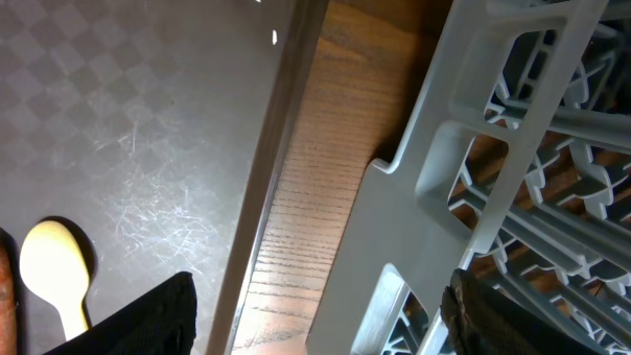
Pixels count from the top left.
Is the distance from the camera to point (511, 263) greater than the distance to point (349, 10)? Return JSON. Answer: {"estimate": true}
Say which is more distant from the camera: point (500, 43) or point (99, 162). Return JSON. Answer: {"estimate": "point (99, 162)"}
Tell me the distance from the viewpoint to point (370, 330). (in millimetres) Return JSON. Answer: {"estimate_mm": 171}
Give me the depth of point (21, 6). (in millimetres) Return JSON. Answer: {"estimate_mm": 155}
